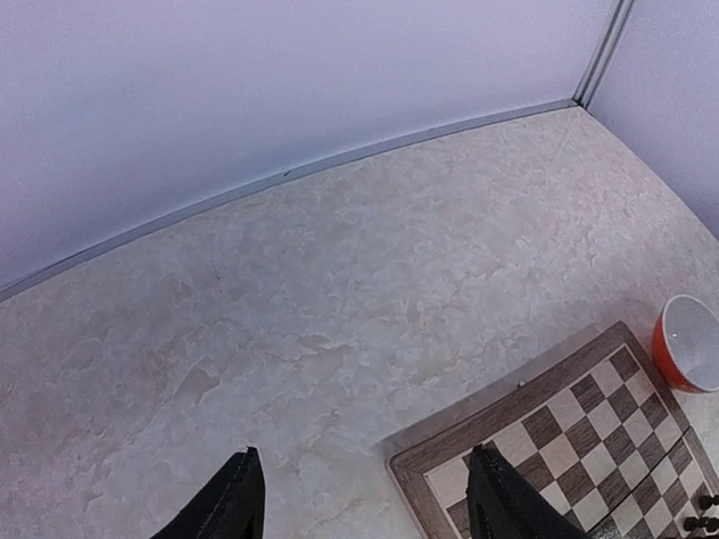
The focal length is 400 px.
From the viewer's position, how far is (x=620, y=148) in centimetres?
60.1

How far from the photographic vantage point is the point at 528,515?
6.1cm

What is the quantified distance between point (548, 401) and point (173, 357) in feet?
1.107

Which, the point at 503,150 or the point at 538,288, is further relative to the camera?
the point at 503,150

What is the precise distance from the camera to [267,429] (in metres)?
0.309

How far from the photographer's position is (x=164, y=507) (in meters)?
0.259

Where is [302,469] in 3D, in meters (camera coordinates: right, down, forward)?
(-0.046, 0.159, 0.292)

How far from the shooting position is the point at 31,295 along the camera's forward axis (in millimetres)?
353

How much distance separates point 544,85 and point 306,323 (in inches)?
24.34

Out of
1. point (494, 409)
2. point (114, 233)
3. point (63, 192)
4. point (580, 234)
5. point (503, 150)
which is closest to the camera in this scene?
point (494, 409)

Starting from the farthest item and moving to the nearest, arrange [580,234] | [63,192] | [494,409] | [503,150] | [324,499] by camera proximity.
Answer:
[503,150] > [580,234] > [63,192] > [494,409] > [324,499]

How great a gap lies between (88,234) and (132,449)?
0.891 ft

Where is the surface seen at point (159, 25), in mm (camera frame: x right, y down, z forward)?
(-181, -221, 287)

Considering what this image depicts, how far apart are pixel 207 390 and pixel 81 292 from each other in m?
0.191

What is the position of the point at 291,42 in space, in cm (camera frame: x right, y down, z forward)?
(-7.1, -23.9, 37.4)

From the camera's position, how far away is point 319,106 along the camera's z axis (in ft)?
1.509

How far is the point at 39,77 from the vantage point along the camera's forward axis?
252 mm

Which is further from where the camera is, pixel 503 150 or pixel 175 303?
pixel 503 150

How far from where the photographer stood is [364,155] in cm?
52.7

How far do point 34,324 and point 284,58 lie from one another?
398 mm

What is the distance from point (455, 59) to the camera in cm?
49.9

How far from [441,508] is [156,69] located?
454 millimetres

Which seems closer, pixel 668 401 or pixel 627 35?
pixel 668 401
